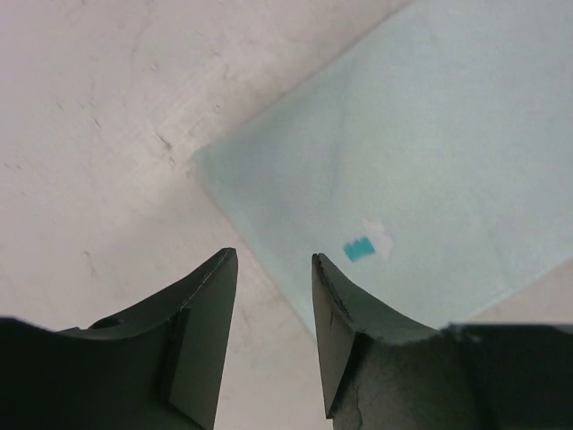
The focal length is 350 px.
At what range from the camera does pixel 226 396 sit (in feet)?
0.963

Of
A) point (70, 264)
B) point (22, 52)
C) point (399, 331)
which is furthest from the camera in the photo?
point (70, 264)

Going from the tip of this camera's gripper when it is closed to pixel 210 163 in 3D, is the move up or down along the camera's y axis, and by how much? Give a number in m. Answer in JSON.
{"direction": "up", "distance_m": 0.054}

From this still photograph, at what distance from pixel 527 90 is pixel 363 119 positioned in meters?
0.119

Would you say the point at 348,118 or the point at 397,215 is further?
the point at 397,215

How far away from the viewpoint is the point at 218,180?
0.784 ft

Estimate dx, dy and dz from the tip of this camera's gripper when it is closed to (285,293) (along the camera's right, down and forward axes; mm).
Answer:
(5, 40, 121)

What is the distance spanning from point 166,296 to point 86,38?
0.191m

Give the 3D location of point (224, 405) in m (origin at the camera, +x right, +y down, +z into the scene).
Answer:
(-0.051, 0.158, 0.296)

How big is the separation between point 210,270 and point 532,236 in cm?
27.5

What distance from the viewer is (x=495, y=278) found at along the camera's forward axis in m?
0.286

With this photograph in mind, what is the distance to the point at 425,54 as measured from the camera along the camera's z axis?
22.8cm

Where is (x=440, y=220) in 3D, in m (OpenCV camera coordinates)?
(0.117, 0.001, 0.265)

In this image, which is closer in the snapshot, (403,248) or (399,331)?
(399,331)

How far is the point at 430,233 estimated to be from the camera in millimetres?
267

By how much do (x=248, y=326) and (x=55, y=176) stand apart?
17.2 cm

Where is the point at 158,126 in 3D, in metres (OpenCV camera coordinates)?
(-0.081, -0.059, 0.225)

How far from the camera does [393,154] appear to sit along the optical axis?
246 mm

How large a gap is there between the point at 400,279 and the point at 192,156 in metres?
0.182

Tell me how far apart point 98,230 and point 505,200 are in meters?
0.298

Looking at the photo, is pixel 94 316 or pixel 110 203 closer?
pixel 110 203

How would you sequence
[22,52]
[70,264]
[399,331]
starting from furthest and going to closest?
[70,264]
[22,52]
[399,331]

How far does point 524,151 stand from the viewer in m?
0.255

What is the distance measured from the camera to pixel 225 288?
12.9 cm

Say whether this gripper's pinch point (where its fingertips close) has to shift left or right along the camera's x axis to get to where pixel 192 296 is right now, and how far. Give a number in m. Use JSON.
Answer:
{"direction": "left", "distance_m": 0.019}

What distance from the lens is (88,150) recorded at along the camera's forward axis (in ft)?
0.737

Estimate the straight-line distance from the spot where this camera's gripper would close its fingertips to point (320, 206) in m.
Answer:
0.110
